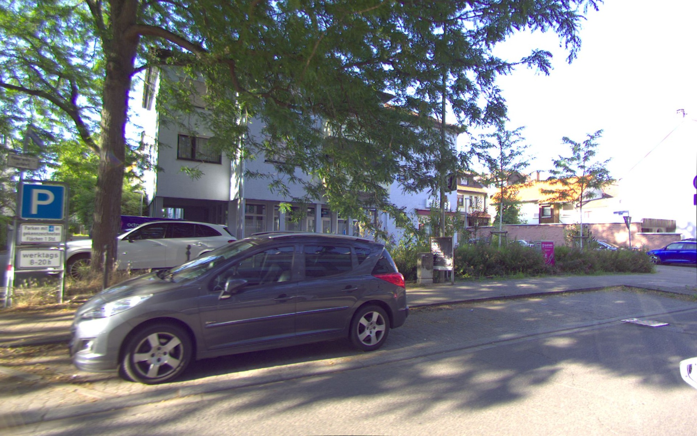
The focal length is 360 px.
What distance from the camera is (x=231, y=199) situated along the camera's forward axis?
1893 cm

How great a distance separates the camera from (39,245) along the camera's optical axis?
6314 mm

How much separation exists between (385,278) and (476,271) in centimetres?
747

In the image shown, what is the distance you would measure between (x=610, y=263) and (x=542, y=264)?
466cm

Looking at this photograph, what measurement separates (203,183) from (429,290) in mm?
14358

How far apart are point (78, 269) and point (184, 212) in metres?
18.1

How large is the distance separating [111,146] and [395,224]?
6603mm

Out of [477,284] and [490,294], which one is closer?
[490,294]

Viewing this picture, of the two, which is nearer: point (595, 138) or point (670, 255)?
point (595, 138)

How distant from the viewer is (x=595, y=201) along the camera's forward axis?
3300 cm

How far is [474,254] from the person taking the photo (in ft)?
38.5

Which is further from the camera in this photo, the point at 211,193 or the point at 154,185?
the point at 211,193

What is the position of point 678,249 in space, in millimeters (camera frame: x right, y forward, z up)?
(19792, 21590, -1676)

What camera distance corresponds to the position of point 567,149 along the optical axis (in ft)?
61.8

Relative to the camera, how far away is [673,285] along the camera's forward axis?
33.9 feet

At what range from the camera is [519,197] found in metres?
40.4

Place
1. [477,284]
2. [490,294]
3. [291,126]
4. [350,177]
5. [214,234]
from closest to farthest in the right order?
1. [291,126]
2. [350,177]
3. [490,294]
4. [477,284]
5. [214,234]

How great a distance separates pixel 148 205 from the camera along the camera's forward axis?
22.1 meters

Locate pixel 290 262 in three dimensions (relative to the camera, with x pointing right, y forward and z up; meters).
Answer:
(-0.76, 4.45, -0.51)

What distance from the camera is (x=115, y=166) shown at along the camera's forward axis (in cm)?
803

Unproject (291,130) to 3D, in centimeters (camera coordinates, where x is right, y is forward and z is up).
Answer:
(-68, 405, 98)

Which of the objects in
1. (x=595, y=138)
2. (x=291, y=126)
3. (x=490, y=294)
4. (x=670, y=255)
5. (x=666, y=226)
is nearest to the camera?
(x=291, y=126)

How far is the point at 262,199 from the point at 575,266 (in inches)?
562
